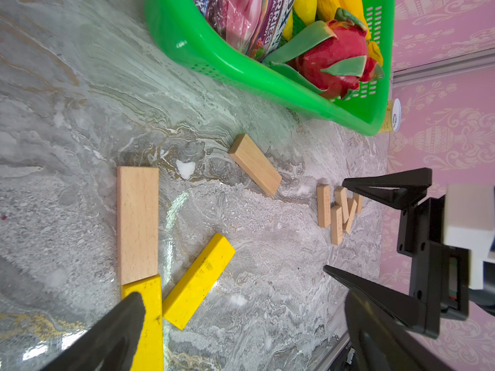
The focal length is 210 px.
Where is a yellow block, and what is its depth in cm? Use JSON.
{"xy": [188, 294], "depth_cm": 20.9}
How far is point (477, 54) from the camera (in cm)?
57.5
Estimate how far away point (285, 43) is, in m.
0.280
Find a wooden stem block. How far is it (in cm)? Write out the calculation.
Pixel: (324, 200)
Opposite edges: (323, 184), (323, 228)
Size in the image = 228 - 184 = 44 px
True size ≈ 7.9 cm
Depth = focal length · true size / size in the image = 210 · 7.9 / 44 = 37.7 cm
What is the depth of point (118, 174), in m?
0.163
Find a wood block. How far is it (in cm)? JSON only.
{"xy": [246, 153], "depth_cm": 24.8}
